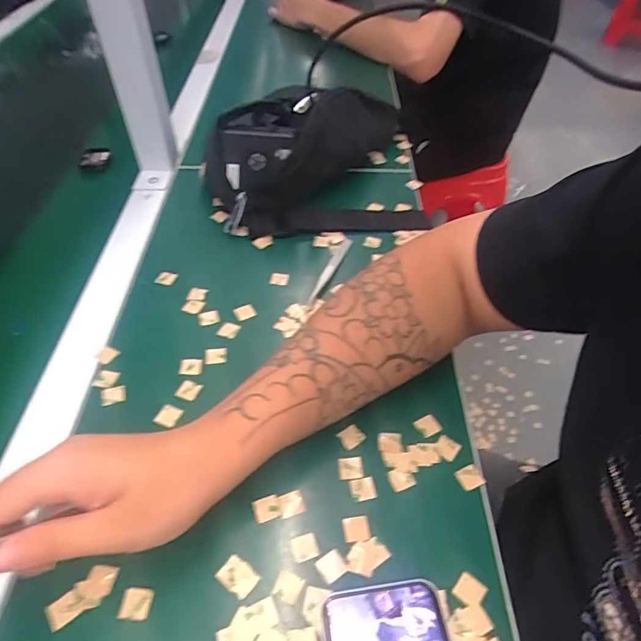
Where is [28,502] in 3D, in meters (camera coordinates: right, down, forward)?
(-0.148, 0.092, 0.237)

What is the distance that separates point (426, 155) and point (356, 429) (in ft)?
3.17

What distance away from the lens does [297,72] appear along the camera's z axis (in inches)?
42.08

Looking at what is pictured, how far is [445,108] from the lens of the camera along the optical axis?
105.1cm

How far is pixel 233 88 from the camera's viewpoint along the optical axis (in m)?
0.99

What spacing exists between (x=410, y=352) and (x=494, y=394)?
1039 millimetres

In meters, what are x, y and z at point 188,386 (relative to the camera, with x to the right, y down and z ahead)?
(-0.106, 0.053, 0.377)

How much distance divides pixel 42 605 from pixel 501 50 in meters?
1.15

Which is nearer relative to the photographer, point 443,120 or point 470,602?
point 470,602

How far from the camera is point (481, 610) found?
0.28m

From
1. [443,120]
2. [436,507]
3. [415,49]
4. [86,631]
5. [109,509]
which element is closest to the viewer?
[109,509]

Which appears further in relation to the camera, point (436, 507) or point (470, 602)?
point (436, 507)

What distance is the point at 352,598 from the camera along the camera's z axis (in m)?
0.27

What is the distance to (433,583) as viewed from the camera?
285mm

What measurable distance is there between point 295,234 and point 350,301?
0.640 feet

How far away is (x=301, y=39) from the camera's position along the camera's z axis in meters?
1.03

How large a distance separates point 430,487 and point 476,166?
1.12m

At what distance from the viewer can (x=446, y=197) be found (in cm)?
131.0

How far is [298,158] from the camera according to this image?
49.1cm

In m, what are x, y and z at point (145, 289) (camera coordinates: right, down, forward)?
(-0.168, -0.029, 0.451)

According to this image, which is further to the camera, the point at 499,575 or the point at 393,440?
the point at 393,440

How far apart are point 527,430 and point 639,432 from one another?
1.04 m

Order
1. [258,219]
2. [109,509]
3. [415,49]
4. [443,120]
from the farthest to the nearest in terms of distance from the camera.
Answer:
[443,120]
[415,49]
[258,219]
[109,509]
